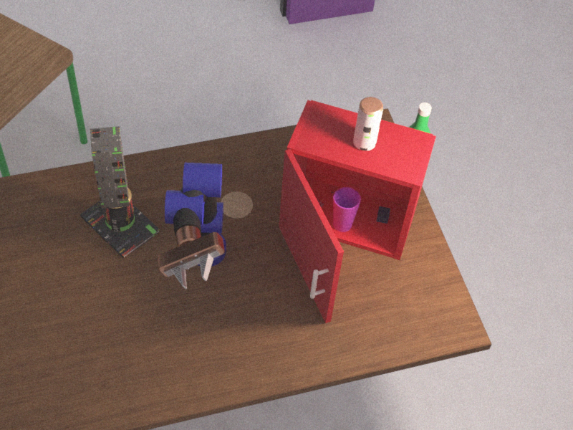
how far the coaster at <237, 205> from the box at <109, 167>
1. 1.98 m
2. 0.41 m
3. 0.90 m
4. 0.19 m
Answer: 2
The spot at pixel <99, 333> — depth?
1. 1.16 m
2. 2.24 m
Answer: 2
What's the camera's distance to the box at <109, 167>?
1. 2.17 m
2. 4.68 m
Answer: 1
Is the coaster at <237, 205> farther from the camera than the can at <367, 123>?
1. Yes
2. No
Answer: 1
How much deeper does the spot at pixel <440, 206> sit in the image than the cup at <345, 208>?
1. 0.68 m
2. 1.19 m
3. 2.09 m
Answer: 2
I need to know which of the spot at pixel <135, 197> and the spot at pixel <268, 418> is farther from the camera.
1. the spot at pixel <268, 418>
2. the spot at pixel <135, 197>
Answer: 1
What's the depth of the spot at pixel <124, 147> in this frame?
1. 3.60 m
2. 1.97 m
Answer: 1
